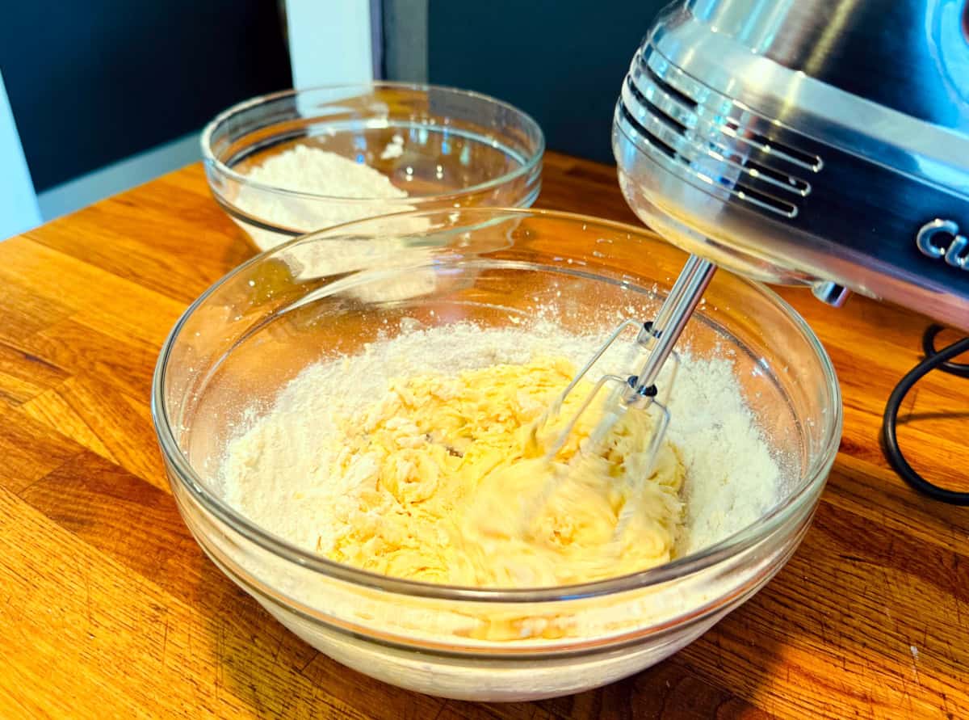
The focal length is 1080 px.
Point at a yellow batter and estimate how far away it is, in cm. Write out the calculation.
Pixel: (501, 484)
Opposite edges: (338, 469), (678, 498)
Size in pixels = sqrt((678 - 338)**2 + (498 - 469)**2) = 341 px
Actual size ~ 14.5 cm
Distance from the camera = focal length * actual size / size in pixels = 1080 * 14.5 / 341 = 45.9 cm
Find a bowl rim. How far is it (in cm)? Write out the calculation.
Pixel: (500, 595)
Opposite edges: (161, 449), (829, 469)
Size in pixels = sqrt((829 - 161)**2 + (469 - 449)**2) = 668 px
Actual size ~ 21.8 cm
Distance from the camera = focal length * actual size / size in pixels = 1080 * 21.8 / 668 = 35.2 cm
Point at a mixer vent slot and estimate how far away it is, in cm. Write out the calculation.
Pixel: (775, 146)
Opposite edges: (725, 124), (820, 167)
Size in pixels = sqrt((820 - 725)**2 + (167 - 124)**2) = 104 px
Actual size ~ 3.2 cm
Distance from the camera = focal length * actual size / size in pixels = 1080 * 3.2 / 104 = 33.2 cm
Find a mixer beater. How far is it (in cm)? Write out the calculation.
Pixel: (639, 380)
Opposite edges: (549, 490), (712, 265)
Size in pixels = sqrt((712 - 549)**2 + (490 - 265)**2) = 278 px
Actual size ~ 11.2 cm
Distance from the camera = focal length * actual size / size in pixels = 1080 * 11.2 / 278 = 43.5 cm
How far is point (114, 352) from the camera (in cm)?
54.8
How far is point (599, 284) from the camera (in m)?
0.534
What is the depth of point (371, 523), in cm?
44.5
